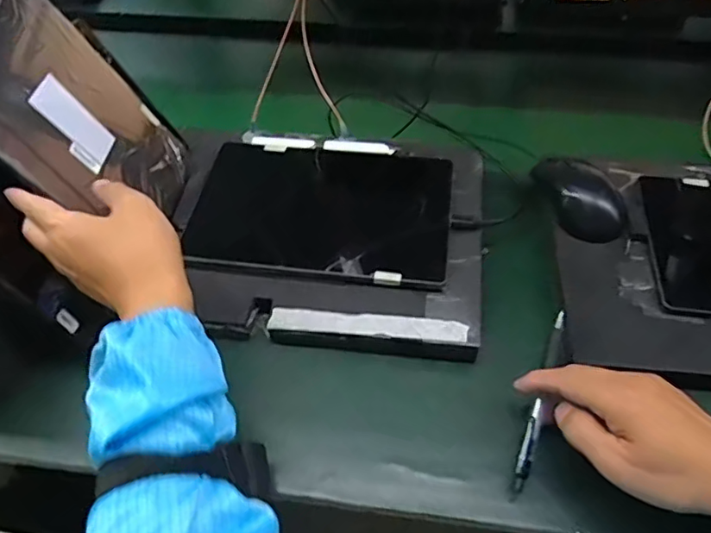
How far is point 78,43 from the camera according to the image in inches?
19.93

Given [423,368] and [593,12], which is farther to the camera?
[593,12]

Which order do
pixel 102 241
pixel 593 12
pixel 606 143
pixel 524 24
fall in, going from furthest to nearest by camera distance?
1. pixel 524 24
2. pixel 593 12
3. pixel 606 143
4. pixel 102 241

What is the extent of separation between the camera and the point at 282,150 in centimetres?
61.2

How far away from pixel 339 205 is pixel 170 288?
0.425m

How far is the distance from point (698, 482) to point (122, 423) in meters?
0.347

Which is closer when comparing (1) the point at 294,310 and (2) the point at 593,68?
(1) the point at 294,310

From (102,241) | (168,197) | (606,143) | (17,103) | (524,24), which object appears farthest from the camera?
(524,24)

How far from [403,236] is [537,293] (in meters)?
0.257

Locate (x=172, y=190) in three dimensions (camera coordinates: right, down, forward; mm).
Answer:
(-187, -78, 576)

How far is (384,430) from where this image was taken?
459 millimetres

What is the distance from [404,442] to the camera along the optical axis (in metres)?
0.451

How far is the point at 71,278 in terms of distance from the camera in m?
0.411

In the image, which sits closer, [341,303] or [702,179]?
[341,303]

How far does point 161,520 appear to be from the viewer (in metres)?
0.293

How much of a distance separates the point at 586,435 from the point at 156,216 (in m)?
0.337

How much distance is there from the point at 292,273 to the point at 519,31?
681mm

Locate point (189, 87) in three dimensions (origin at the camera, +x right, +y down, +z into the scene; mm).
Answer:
(-290, -312, 984)

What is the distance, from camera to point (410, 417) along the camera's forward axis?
0.467 m

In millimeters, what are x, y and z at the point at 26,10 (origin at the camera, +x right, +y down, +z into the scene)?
(-270, -210, 462)

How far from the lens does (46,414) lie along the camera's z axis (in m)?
0.467

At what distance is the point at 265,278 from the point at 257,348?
6.3 centimetres

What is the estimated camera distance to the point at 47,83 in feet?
1.529
